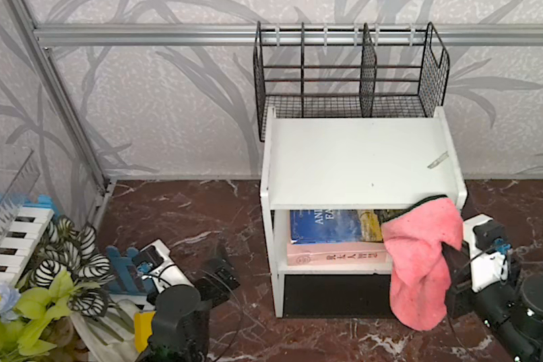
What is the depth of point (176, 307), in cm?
63.6
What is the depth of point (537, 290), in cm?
53.4
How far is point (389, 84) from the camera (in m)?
1.080
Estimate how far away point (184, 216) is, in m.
1.167
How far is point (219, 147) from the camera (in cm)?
120.0
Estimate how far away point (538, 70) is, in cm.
105.5
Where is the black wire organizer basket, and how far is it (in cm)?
(403, 67), 104.8 cm
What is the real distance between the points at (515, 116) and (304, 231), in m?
0.624
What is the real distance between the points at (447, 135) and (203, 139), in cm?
62.4
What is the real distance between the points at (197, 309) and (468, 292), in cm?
34.8
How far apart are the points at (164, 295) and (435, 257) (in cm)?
37.5
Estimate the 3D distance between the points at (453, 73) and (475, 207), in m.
0.322
